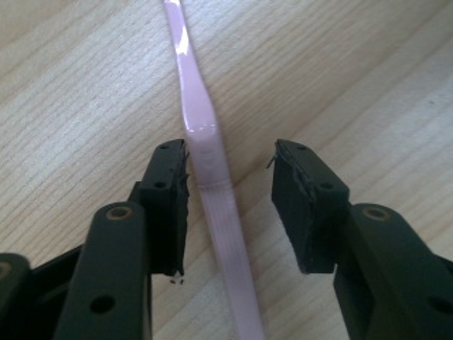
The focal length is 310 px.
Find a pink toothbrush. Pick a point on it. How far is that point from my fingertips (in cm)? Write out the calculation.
Where the fingertips would meet: pixel (238, 175), depth: about 11.2 cm
Pink toothbrush: pixel (203, 133), depth: about 11.7 cm
Ahead = object depth - fingertip depth = 11.7 - 11.2 = 0.5 cm
Right of the fingertips: about -1.3 cm
Down from the fingertips: about -1.6 cm
Distance = sqrt(ahead^2 + right^2 + down^2) = sqrt(0.5^2 + (-1.3)^2 + (-1.6)^2) = 2.1 cm
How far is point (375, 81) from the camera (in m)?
0.113
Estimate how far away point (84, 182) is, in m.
0.122
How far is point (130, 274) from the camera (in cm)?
5.7
